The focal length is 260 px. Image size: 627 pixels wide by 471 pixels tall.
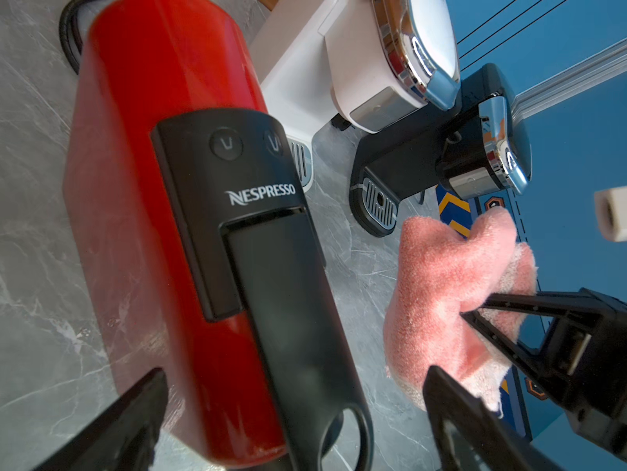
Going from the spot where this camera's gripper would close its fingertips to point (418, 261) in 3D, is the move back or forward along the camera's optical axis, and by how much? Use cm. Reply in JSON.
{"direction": "forward", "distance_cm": 11.0}

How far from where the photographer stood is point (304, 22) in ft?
0.82

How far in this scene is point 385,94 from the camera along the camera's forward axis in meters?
0.22

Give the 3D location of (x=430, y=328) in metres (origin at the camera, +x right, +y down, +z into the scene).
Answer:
(0.087, 0.065, 0.204)

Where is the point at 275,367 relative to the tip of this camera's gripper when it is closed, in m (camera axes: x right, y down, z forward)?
(-0.008, -0.006, -0.003)

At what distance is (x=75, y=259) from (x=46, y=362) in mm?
73

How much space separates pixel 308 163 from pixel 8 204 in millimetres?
315

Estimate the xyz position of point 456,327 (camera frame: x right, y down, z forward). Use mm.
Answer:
(109, 66, 211)

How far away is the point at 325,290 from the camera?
111 millimetres

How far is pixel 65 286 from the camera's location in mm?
200

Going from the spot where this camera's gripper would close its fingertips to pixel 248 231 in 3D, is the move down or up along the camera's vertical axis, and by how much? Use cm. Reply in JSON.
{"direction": "up", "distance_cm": 5.0}

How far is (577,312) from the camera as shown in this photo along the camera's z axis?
186 mm

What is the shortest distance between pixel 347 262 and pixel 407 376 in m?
0.23

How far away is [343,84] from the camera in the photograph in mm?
236

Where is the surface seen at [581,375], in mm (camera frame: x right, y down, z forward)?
(170, 83, 180)

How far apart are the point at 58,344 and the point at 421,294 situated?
0.911 feet

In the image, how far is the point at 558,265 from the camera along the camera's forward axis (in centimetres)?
61.0

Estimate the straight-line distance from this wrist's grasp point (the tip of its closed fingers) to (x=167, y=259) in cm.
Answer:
6.5

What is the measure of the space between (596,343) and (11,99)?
1.510ft

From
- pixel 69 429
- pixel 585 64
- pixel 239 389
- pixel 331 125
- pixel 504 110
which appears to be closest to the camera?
pixel 239 389

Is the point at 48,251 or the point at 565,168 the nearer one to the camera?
the point at 48,251

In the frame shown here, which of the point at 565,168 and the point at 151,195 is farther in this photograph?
the point at 565,168

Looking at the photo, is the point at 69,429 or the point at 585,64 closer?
the point at 69,429

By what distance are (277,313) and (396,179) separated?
18.09 inches

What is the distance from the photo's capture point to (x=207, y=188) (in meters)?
0.09

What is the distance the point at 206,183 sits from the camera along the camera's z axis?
0.304 feet

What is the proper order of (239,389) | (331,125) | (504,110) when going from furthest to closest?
(331,125) > (504,110) > (239,389)
